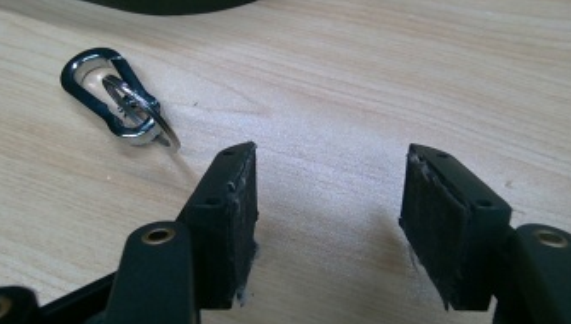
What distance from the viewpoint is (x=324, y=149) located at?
0.413 feet

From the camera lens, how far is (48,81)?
14.2cm

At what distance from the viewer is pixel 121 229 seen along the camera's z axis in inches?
4.58

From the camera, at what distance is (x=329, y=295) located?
10.6 centimetres

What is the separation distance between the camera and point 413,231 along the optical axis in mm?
95

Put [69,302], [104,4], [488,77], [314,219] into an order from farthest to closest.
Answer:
[104,4] > [488,77] > [314,219] > [69,302]

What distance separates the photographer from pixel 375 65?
140 millimetres

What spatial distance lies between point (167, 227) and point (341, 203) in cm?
6.2

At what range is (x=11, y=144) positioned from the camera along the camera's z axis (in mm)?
131

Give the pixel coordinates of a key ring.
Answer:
(116, 108)

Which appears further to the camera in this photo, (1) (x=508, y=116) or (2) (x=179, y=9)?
(2) (x=179, y=9)

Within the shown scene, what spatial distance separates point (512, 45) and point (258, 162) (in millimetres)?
112

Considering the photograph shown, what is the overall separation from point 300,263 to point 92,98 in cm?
9.1

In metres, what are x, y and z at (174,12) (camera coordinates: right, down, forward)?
(-0.045, -0.061, 0.153)

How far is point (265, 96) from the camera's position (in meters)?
0.14

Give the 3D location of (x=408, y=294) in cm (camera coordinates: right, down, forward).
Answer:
(3.5, 3.8, 10.5)

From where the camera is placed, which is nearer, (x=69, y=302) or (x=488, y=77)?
(x=69, y=302)

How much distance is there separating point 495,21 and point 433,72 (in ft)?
0.13
